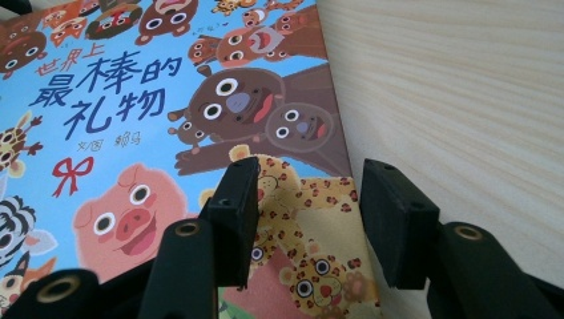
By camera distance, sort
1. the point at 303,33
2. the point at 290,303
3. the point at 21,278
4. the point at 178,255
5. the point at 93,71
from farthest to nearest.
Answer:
the point at 93,71 → the point at 303,33 → the point at 21,278 → the point at 290,303 → the point at 178,255

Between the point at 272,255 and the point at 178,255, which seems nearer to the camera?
the point at 178,255

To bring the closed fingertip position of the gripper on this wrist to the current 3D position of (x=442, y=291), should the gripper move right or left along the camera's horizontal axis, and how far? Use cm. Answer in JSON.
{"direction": "right", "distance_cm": 2.5}

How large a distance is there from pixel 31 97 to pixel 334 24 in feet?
0.669

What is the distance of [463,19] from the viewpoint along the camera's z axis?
17.4 cm

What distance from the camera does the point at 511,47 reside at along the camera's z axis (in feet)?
0.512

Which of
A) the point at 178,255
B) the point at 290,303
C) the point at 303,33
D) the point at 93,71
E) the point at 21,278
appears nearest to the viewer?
the point at 178,255

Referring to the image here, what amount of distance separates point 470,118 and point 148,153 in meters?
0.158

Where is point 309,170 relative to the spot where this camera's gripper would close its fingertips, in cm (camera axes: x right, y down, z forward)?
(0.2, -0.2, 0.2)

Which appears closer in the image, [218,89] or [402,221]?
[402,221]

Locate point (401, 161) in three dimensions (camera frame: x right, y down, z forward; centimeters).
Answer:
(5.8, 0.1, 14.0)

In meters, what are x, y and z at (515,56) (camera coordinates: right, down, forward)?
(0.124, -0.055, 0.153)

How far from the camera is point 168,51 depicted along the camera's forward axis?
176mm

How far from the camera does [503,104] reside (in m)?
0.141

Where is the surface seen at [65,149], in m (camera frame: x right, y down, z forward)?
(-0.114, -0.005, 0.151)

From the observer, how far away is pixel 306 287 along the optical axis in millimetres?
94

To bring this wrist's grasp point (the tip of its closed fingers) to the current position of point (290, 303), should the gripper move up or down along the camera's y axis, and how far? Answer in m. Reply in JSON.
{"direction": "down", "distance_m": 0.040}

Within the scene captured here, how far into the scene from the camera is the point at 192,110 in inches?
5.71

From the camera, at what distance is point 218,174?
12.2cm

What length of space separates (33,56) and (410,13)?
265 mm

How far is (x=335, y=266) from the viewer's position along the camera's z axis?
0.312 ft

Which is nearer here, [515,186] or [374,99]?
[515,186]

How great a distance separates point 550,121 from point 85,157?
22.3cm

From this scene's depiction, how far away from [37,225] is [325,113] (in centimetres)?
13.9

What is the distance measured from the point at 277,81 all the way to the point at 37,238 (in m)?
0.129

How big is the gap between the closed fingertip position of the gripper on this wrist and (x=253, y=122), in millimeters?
38

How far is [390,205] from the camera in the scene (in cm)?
7.3
